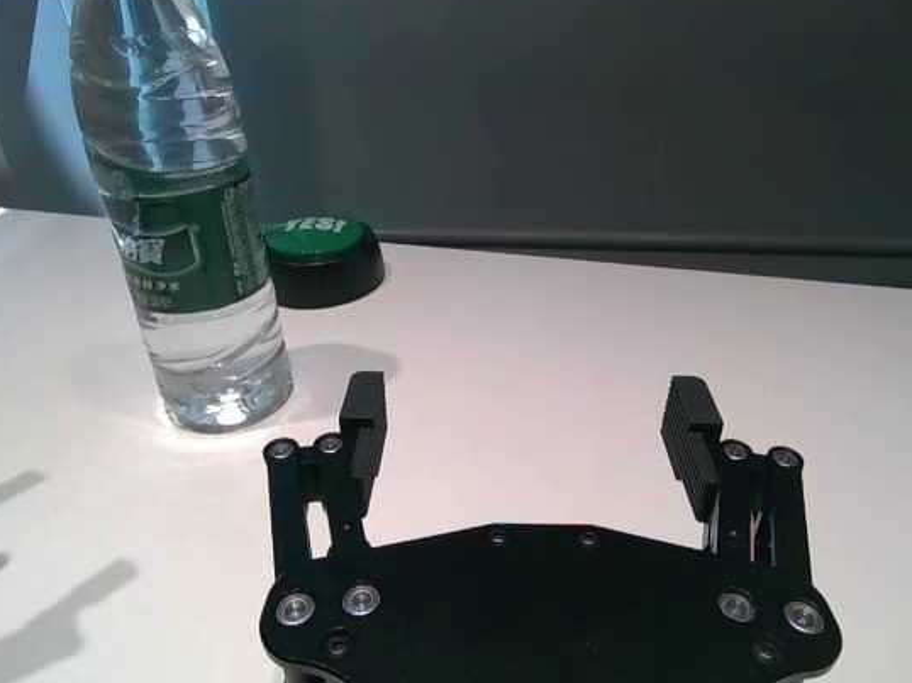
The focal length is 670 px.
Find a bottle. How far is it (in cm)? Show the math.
Position in the image: (175, 175)
Endpoints: (94, 179), (245, 139)
Size in the image = √((245 − 94)² + (179 − 139)²) = 156 px
Actual size ≈ 5.9 cm
Depth = focal length × actual size ÷ size in the image = 670 × 5.9 ÷ 156 = 25.3 cm
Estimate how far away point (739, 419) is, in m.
0.32
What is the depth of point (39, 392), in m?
0.34
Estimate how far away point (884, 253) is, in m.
0.78
